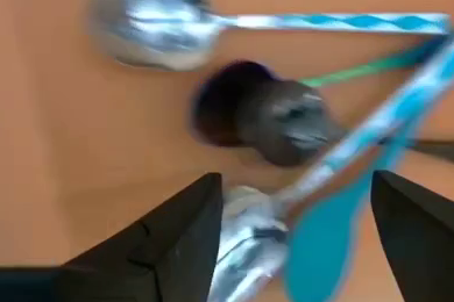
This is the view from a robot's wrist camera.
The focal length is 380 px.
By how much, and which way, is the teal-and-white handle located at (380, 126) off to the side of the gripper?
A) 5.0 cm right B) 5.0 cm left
A) 5.0 cm right
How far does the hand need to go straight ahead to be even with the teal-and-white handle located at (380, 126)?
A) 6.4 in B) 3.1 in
B) 3.1 in
